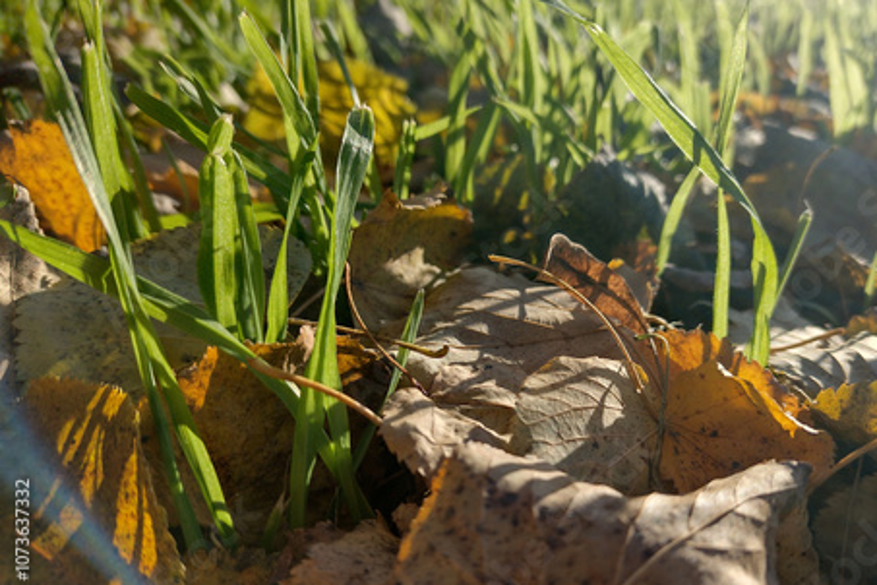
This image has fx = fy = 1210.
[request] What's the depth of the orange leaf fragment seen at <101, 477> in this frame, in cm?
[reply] It's roughly 21.0 cm from the lens.
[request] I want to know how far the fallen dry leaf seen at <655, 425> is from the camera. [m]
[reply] It's roughly 0.237 m from the lens.
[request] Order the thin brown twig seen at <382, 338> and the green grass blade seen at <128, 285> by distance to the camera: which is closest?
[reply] the green grass blade
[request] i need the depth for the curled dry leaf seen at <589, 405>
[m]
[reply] Depth: 0.232 m.
